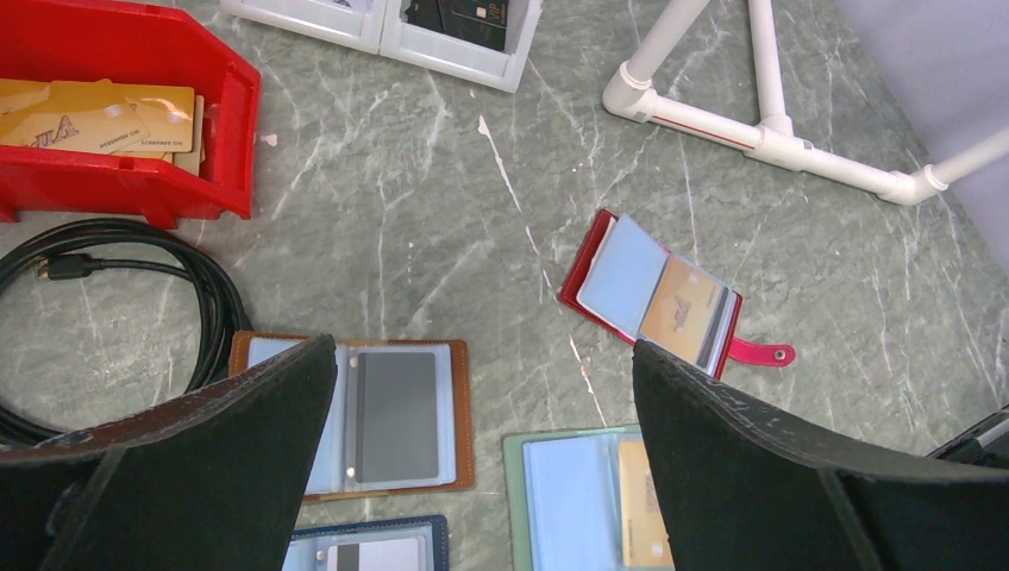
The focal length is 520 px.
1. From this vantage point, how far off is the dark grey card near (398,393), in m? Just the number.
0.351
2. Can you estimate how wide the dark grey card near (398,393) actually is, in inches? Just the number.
2.1
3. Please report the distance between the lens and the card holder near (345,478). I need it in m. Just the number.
0.324
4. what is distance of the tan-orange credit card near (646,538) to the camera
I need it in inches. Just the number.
14.6
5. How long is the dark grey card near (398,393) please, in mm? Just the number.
84
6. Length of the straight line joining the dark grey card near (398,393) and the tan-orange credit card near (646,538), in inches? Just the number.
8.2
